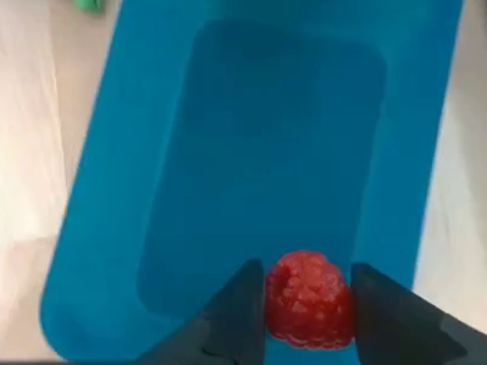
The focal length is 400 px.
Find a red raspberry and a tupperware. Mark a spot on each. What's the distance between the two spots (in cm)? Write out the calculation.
Red raspberry: pixel (306, 299), depth: about 9.5 cm
Tupperware: pixel (275, 134), depth: about 21.6 cm
Difference in the image plane: about 6.5 cm
Depth difference = 21.6 - 9.5 = 12.1 cm
Distance = sqrt(difference in the image plane^2 + depth difference^2) = sqrt(6.5^2 + 12.1^2) = 13.7 cm
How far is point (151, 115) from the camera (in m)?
0.196
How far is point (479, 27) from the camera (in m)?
0.219
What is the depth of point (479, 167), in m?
0.213
